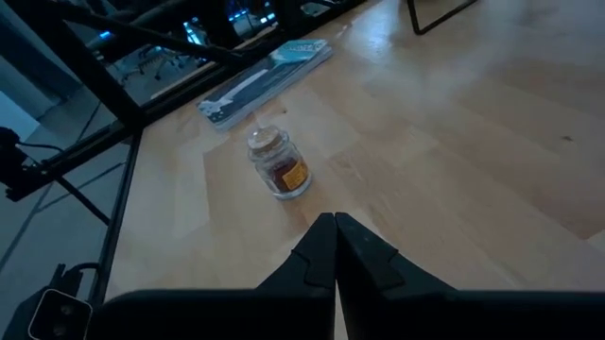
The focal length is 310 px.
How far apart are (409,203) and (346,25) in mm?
425

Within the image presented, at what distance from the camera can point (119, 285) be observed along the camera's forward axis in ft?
0.949

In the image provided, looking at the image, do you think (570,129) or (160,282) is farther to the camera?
(160,282)

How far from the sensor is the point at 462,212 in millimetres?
203

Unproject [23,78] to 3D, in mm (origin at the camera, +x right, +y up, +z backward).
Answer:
(-3841, 1261, -4137)

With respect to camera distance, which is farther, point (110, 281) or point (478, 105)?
point (110, 281)

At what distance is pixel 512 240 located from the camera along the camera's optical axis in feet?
0.584

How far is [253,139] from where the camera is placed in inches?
10.37

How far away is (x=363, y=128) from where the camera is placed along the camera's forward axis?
1.020ft

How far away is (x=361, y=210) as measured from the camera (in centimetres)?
23.9

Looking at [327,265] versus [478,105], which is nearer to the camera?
[327,265]

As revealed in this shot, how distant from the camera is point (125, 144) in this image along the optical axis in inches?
23.19

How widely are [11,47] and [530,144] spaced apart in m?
5.861

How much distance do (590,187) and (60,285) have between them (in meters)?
0.406

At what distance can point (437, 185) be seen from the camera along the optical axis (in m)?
0.227

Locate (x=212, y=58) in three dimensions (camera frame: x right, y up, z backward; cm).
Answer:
(-17.2, 21.1, -56.7)

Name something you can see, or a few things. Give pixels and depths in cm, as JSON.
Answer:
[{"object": "lone jar", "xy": [279, 168], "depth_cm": 26.1}]

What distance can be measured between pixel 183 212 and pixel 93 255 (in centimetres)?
12.9
